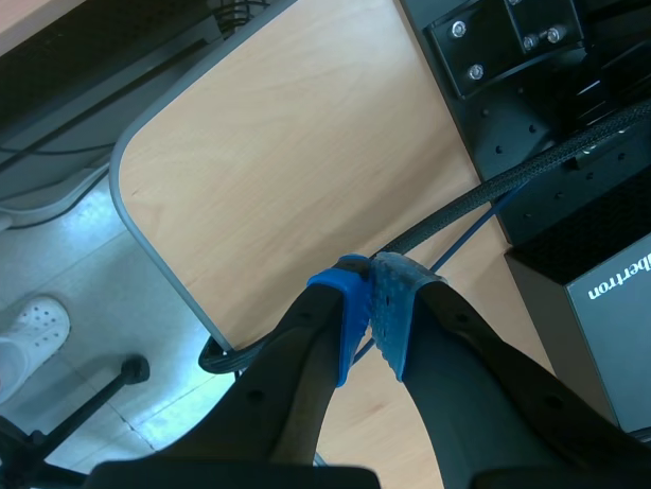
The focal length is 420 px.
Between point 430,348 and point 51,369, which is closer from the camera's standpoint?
point 430,348

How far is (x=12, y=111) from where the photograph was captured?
1.365 feet

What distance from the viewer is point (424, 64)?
0.297 m

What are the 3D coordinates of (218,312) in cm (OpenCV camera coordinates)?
(-8.2, 5.3, 32.3)

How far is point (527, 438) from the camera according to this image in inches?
2.39

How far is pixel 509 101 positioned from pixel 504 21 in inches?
2.13

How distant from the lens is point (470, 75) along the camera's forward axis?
0.933 feet

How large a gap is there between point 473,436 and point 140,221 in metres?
0.277

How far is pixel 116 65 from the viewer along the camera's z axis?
0.432m

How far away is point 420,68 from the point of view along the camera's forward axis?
0.976ft

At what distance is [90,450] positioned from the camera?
1144 millimetres

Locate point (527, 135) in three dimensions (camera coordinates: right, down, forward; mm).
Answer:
(153, -83, 315)

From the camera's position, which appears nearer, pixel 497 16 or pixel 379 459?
pixel 497 16

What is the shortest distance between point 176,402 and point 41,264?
0.494m

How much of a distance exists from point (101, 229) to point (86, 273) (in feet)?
0.387

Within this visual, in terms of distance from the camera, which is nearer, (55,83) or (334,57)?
(334,57)

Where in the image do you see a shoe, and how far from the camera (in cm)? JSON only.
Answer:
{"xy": [28, 338], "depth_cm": 91.9}

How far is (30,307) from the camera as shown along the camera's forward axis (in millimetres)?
983
